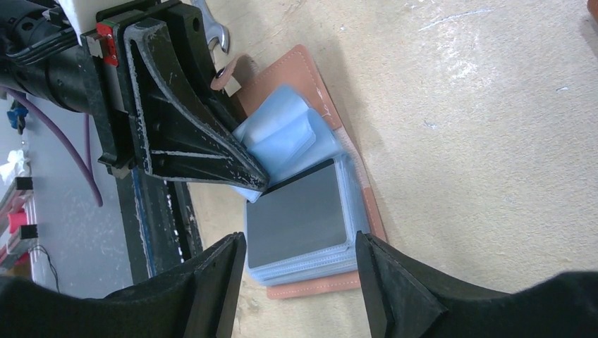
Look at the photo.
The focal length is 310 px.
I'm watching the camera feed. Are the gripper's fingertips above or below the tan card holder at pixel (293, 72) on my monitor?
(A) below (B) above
(A) below
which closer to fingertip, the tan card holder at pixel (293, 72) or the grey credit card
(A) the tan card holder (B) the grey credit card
(B) the grey credit card
